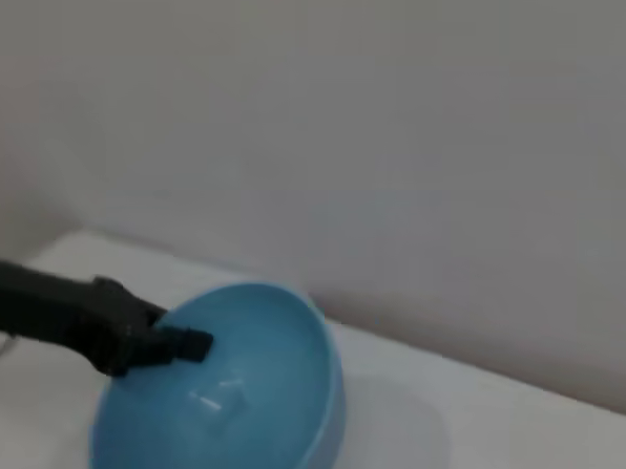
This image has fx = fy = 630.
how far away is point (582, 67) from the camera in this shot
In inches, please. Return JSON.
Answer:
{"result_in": 16.5}
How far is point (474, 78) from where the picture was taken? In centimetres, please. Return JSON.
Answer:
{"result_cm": 45.4}
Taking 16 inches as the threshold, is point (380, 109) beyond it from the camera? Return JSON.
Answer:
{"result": true}
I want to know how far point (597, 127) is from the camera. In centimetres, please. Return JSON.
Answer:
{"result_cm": 43.7}
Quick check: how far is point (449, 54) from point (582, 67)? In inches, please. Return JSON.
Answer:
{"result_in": 3.5}
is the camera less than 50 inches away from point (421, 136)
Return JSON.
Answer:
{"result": true}
